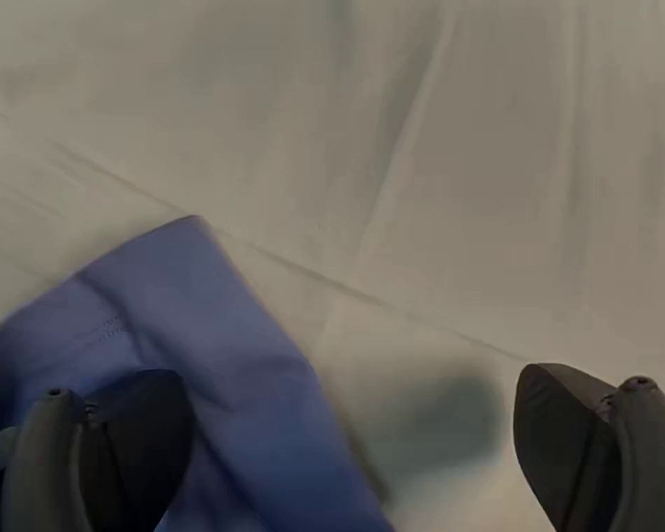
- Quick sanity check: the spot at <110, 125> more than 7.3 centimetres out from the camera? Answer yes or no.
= yes
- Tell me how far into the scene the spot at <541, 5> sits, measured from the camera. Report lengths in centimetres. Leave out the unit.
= 13.0
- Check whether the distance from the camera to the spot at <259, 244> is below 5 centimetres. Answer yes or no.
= no
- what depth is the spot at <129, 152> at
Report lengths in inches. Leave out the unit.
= 4.1
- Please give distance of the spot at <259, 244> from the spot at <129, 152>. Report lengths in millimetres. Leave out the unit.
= 48
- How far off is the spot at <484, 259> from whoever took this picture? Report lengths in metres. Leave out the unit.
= 0.108
